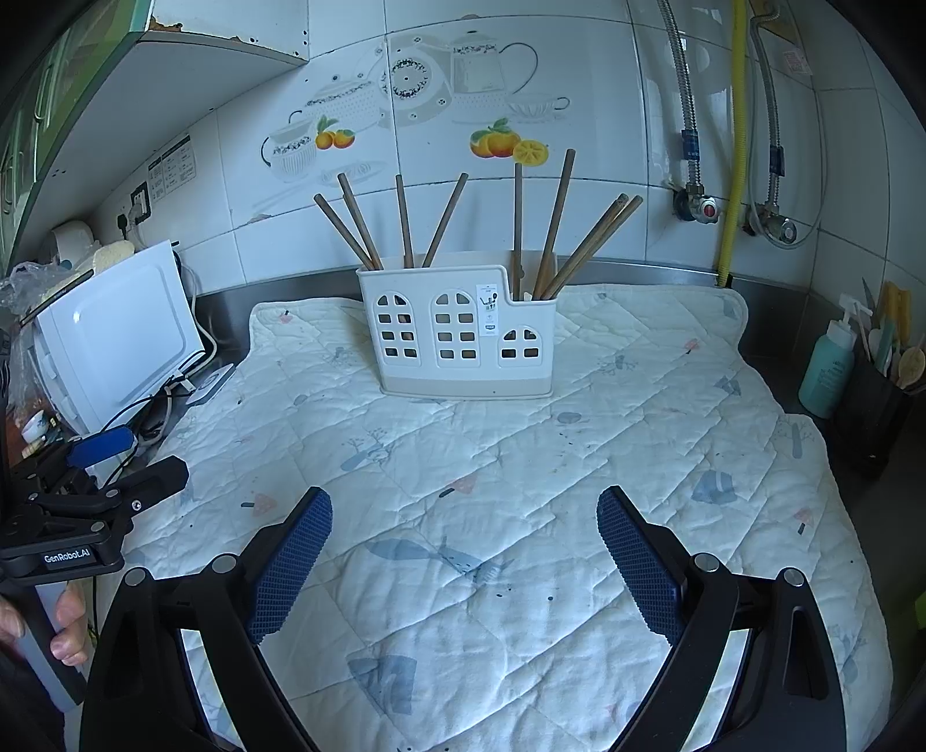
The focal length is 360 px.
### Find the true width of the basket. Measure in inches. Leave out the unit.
7.3

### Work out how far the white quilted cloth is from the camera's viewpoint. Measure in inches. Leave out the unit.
7.5

